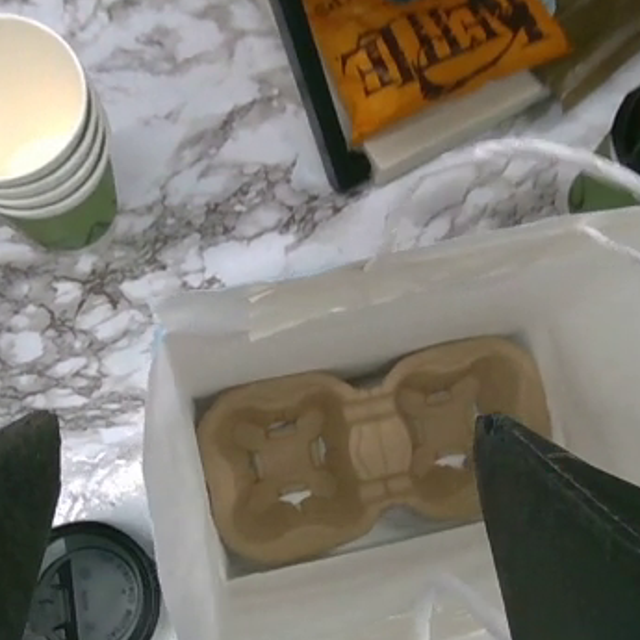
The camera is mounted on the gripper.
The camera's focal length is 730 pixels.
What is the depth gap between the gripper fingertips and the bagged carrier at (368,446), along the approach direction only? Answer in m. Digits only.
0.146

Which direction, left or right, aligns the end effector with the bagged carrier at (368,446)?
right

